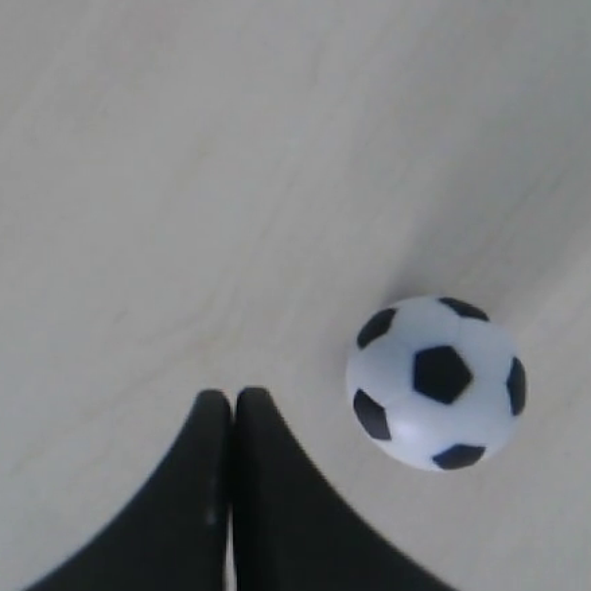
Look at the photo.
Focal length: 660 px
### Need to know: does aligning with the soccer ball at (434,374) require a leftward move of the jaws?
No

